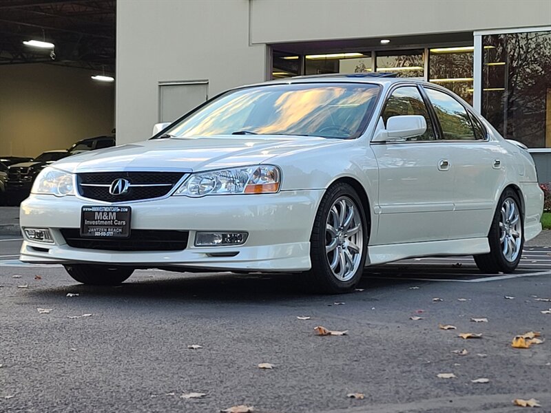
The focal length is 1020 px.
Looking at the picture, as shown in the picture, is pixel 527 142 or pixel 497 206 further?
pixel 527 142

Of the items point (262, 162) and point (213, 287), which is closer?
point (262, 162)

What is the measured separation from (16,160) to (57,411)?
85.1ft

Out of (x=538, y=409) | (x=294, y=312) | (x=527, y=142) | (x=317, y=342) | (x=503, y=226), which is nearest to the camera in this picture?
(x=538, y=409)

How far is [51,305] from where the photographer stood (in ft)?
20.0

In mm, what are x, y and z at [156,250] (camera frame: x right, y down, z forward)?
(-717, 268, 6148)

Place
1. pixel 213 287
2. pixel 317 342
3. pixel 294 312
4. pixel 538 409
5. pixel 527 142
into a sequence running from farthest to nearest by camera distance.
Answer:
pixel 527 142, pixel 213 287, pixel 294 312, pixel 317 342, pixel 538 409

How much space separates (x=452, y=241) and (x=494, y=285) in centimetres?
61

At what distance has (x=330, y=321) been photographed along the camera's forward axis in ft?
17.7

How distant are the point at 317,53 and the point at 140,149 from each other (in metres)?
13.6

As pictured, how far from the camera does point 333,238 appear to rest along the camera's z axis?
653cm

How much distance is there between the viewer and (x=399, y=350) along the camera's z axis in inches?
181

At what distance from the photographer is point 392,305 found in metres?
6.07

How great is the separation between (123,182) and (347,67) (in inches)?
560

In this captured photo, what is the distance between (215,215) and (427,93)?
2.74 m

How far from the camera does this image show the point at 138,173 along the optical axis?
618cm

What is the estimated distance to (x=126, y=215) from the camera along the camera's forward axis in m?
6.09

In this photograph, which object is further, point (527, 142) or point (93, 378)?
point (527, 142)

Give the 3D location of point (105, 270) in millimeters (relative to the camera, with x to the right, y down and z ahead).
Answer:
(-1201, 449, 7180)

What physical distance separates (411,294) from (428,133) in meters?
1.58

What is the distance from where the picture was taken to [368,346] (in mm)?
4676

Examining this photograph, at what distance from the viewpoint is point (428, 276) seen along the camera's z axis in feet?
26.8

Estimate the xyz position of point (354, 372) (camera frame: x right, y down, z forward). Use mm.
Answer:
(321, 674, 4145)
